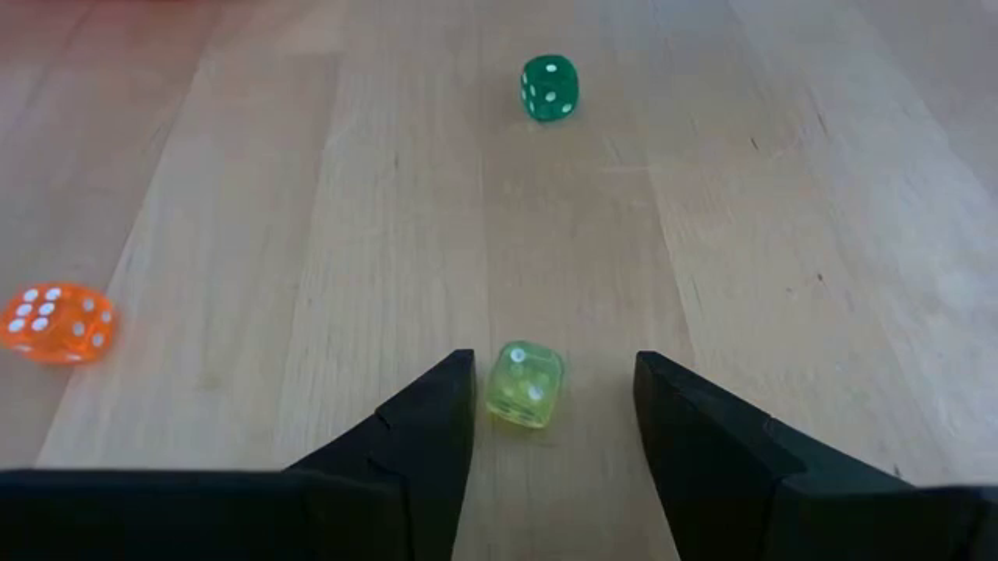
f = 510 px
Operator: Measuring horizontal pixel position from the image's left edge, is the orange die at pixel <56, 324> nearer to that edge than the small green die at pixel <549, 78>?
Robot: Yes
Operator: If you cropped inward from the left edge of this photo, which would be cut off first, the orange die at pixel <56, 324> or the small green die at pixel <549, 78>?
Robot: The orange die
